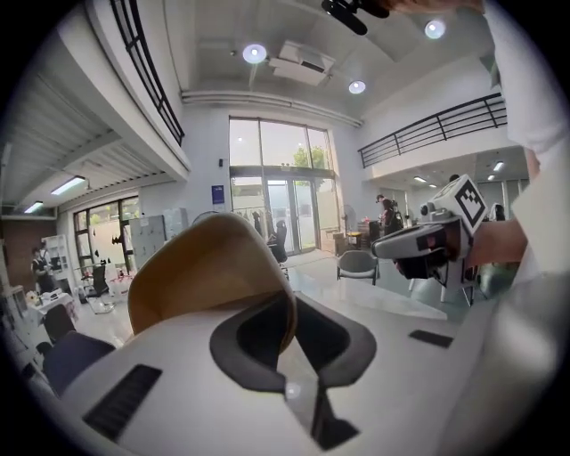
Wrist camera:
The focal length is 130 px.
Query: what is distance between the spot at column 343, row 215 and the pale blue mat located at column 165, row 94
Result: I can't tell, because I don't see any pale blue mat.
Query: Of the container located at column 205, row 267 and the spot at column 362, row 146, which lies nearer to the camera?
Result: The container located at column 205, row 267
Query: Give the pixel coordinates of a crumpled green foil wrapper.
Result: I can't see the crumpled green foil wrapper here.
